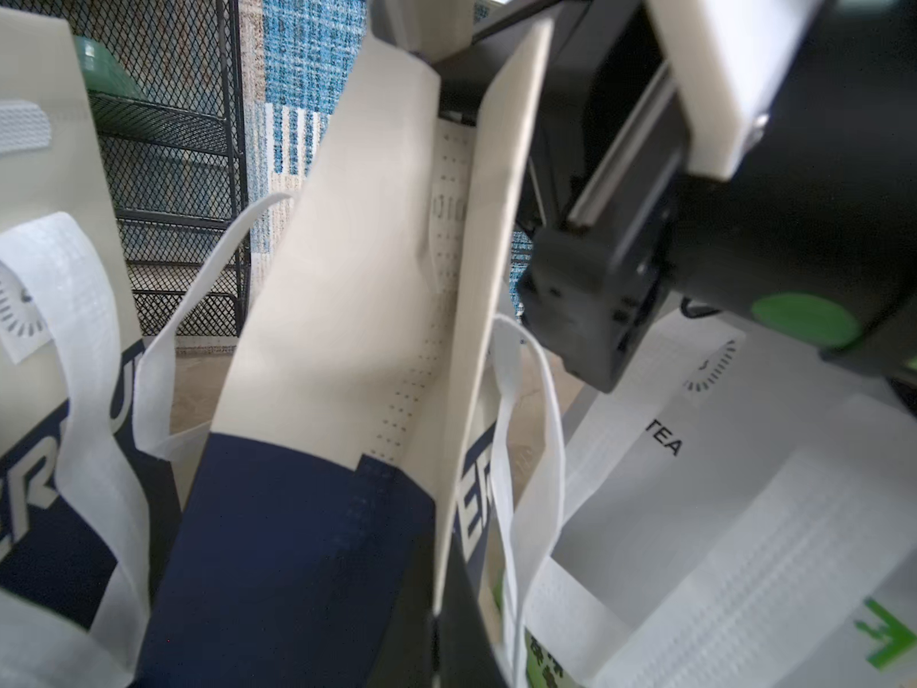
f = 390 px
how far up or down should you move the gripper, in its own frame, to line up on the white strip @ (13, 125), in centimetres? up: 8.8
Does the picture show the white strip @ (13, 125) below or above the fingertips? above
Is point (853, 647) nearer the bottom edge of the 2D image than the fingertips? yes
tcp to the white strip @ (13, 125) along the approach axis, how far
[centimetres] 3.4
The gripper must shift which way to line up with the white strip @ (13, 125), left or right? left
